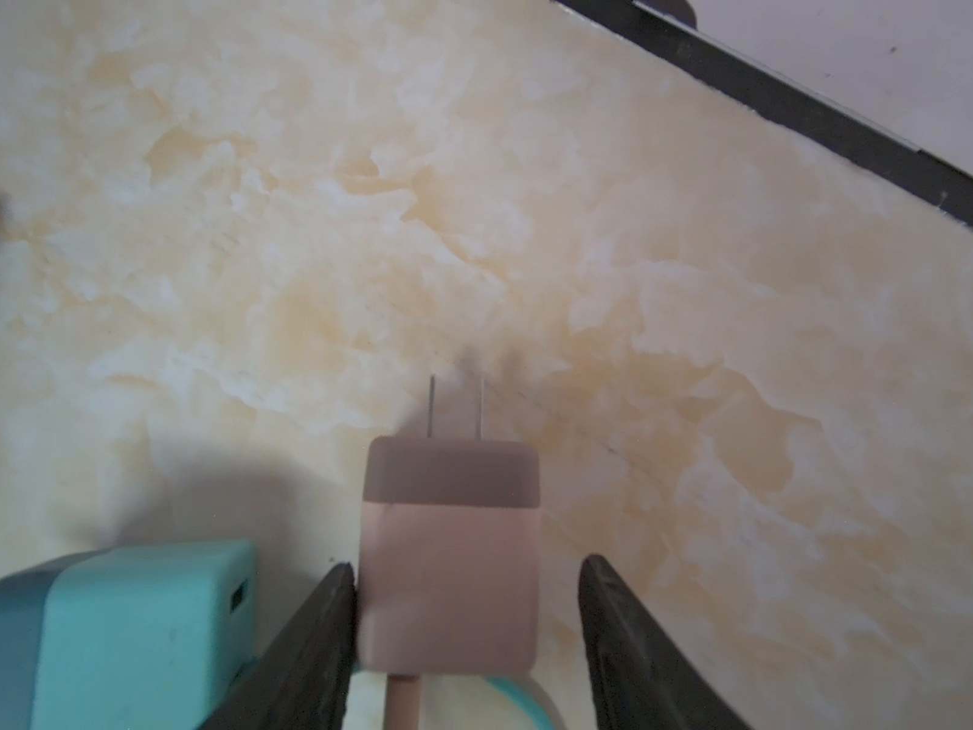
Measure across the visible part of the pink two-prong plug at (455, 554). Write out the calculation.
Real span ≈ 4.2 cm
Edges: (359, 552), (539, 556)
Span in pixels = √((539 − 359)² + (556 − 552)²) = 180 px
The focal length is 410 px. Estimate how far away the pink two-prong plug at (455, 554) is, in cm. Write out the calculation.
Distance = focal length × real span ÷ span in pixels = 410 × 4.2 ÷ 180 = 9.6 cm
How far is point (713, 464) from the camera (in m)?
0.122
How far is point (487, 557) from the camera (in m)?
0.095
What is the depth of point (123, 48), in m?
0.140
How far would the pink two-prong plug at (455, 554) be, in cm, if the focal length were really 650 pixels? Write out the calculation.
Distance = focal length × real span ÷ span in pixels = 650 × 4.2 ÷ 180 = 15.2 cm
